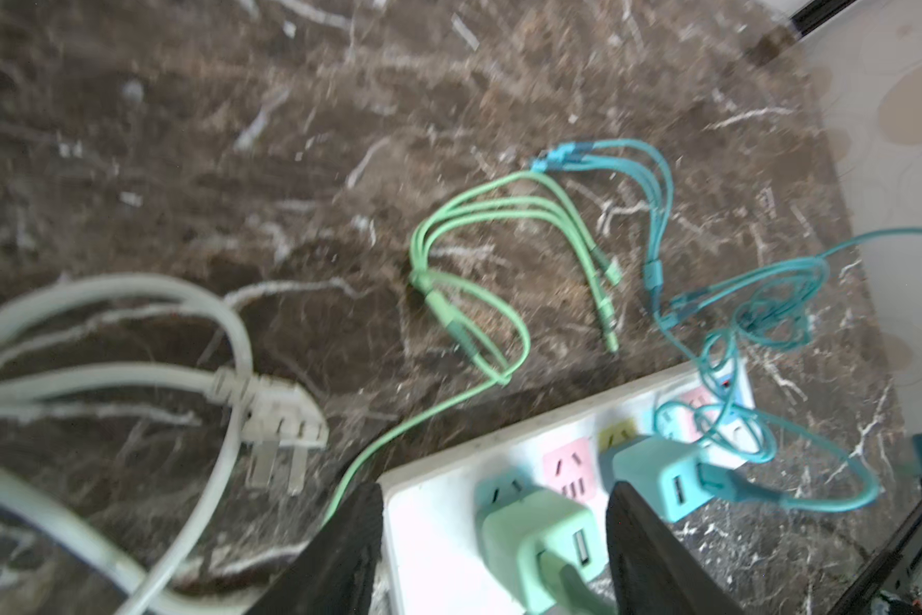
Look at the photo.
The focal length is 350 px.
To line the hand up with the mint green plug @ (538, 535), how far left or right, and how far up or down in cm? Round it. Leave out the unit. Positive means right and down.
[+2, +5]

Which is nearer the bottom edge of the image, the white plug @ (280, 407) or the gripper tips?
the gripper tips

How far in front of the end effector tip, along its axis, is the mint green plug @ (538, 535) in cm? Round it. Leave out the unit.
2

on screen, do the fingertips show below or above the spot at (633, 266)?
below

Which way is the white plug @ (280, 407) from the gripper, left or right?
left

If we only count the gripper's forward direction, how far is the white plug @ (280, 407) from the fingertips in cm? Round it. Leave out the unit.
5

